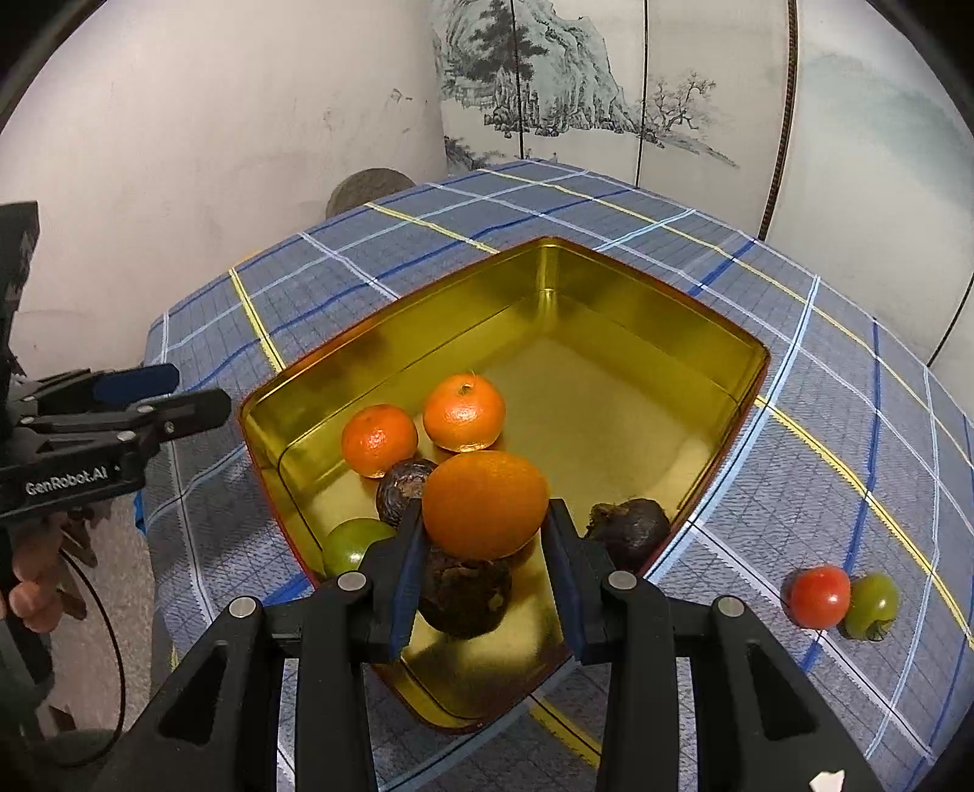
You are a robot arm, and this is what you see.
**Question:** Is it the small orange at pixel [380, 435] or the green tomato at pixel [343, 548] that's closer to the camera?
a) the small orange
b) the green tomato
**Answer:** b

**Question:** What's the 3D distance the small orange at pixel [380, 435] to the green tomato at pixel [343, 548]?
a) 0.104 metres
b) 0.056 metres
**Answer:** b

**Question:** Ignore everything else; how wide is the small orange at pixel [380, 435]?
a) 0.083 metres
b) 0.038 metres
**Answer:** b

